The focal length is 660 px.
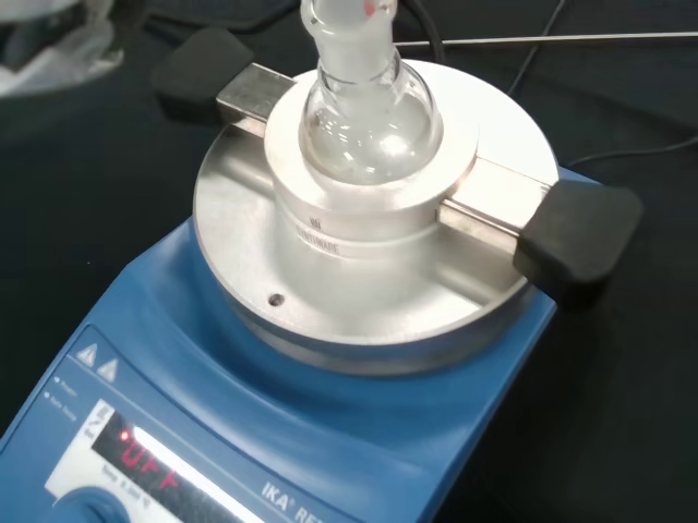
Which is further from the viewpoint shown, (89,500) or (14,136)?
(14,136)

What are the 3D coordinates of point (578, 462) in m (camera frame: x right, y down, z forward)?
(0.096, 0.085, 0.286)

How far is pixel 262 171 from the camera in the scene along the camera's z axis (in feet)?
0.88

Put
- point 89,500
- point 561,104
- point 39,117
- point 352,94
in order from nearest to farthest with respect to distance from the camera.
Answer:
point 352,94, point 89,500, point 561,104, point 39,117

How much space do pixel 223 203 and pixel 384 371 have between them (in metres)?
0.09

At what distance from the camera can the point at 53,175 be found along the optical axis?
0.41 meters

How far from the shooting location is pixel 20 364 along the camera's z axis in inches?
13.25

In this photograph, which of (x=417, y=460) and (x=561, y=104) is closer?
(x=417, y=460)

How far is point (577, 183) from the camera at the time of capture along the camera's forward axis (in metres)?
0.22

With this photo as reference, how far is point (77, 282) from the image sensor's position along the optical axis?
1.184ft

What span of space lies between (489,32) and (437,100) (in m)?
0.23

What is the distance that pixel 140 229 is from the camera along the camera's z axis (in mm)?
377

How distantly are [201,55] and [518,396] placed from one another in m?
0.20

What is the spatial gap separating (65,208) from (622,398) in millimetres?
315

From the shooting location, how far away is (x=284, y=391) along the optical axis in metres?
0.25

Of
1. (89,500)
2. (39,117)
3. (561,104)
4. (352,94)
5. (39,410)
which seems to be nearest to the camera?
(352,94)

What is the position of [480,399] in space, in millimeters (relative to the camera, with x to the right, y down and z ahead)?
(47, 51, 246)

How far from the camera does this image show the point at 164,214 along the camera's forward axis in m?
0.38

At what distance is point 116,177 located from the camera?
0.40 m

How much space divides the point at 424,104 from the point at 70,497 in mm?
195

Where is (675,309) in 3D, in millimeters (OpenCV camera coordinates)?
(154, 23, 321)

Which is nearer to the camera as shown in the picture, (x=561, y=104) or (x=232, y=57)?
(x=232, y=57)

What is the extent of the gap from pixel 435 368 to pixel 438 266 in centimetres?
3.9
